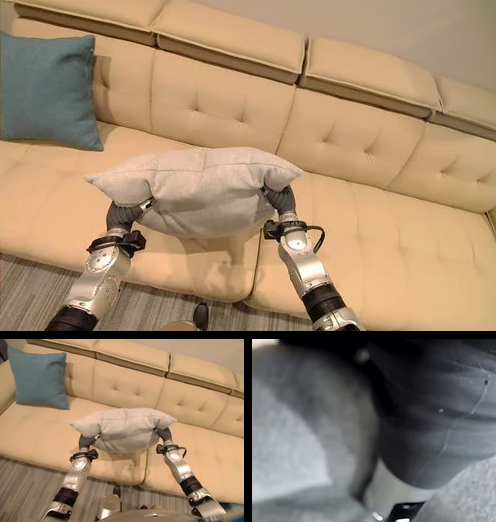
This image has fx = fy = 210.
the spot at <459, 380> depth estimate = 74 millimeters
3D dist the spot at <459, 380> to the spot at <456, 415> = 12 millimeters
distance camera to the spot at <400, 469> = 91 millimeters
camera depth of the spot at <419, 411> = 76 millimeters
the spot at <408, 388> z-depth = 80 millimeters
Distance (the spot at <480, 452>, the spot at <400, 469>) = 34 millimeters
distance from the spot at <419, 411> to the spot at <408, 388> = 10 millimeters
